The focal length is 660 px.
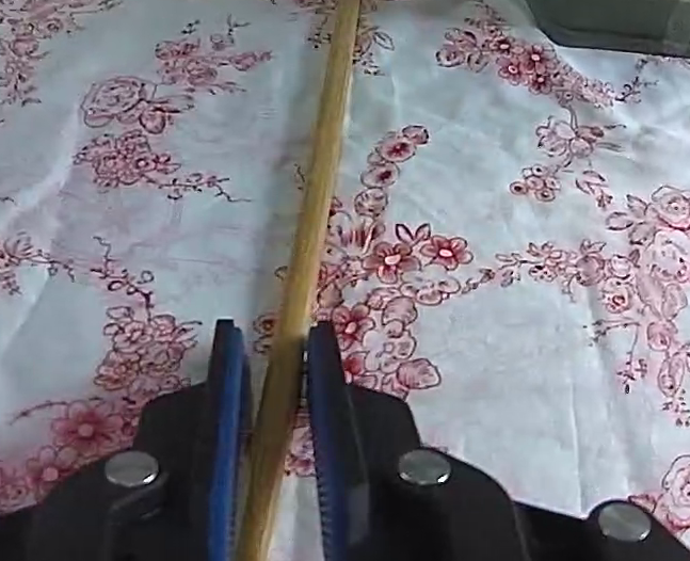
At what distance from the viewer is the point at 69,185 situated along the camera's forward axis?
0.492 feet

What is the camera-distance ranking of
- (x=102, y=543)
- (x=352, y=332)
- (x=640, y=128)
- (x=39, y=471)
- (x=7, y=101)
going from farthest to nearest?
(x=640, y=128), (x=7, y=101), (x=352, y=332), (x=39, y=471), (x=102, y=543)

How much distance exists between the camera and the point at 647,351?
0.480ft

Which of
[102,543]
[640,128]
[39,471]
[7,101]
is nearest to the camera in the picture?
[102,543]

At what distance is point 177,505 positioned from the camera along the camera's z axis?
0.249 ft

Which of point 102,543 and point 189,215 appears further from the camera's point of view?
point 189,215

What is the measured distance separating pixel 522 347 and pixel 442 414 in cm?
2.5

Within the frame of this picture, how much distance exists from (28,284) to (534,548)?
11.6 centimetres

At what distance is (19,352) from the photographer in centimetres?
12.6

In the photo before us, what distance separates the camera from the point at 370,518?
0.08 m

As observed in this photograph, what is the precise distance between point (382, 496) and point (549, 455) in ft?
0.21

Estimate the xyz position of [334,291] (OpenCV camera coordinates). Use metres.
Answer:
(-0.002, 0.002, 0.145)

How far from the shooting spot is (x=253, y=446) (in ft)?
0.41

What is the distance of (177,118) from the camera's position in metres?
0.17

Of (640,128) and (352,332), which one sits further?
(640,128)

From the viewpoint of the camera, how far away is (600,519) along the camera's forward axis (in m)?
0.07

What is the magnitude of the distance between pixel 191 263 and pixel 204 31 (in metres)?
0.08

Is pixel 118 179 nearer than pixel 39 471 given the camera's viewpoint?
No

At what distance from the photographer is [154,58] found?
0.18 m

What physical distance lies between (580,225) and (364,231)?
0.06 meters

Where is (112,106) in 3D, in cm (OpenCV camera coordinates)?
(-6.3, -4.7, 16.5)

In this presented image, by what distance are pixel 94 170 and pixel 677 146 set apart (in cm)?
17.2

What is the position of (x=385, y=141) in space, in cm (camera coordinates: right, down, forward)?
(1.1, -3.6, 17.0)
